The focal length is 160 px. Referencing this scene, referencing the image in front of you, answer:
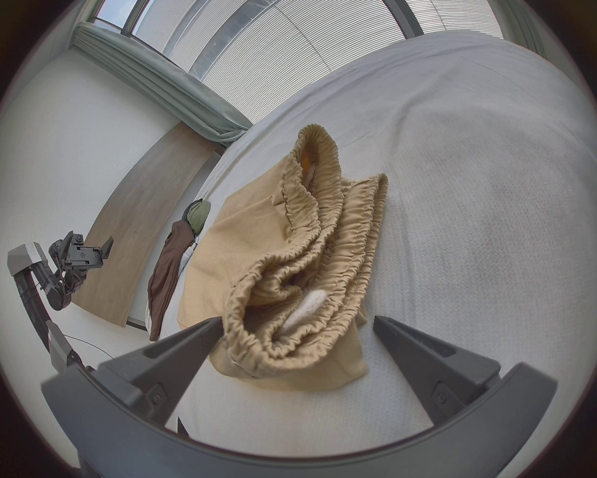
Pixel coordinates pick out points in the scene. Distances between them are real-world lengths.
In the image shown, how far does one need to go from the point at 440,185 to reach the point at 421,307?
85mm

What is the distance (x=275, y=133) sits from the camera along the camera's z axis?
1.420 feet

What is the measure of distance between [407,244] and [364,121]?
0.613 ft

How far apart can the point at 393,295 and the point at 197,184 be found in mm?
1295

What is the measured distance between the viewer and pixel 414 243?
88 millimetres

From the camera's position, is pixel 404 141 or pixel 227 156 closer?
pixel 404 141

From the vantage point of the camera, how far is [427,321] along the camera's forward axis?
65 mm

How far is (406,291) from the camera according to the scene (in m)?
0.080

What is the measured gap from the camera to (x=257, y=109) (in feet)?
3.328

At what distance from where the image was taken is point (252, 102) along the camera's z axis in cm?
95.7

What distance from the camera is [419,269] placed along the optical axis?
0.262 feet

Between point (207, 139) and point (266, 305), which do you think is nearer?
point (266, 305)

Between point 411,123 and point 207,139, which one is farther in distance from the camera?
point 207,139

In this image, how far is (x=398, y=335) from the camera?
0.061 m

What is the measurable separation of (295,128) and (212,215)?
0.329 metres

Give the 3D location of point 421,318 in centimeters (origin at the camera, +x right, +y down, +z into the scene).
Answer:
(6.7, 4.2, 6.8)

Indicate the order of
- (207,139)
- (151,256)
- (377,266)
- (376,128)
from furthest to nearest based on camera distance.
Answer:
(207,139), (151,256), (376,128), (377,266)

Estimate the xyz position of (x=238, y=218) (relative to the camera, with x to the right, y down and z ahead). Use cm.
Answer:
(-6.6, -2.3, 17.2)

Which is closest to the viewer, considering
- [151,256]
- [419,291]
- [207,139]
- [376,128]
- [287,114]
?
[419,291]

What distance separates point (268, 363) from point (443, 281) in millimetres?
97

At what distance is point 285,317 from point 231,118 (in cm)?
142.8

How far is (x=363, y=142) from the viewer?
161 mm

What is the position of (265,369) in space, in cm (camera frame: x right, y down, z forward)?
(-1.4, 5.4, 5.5)
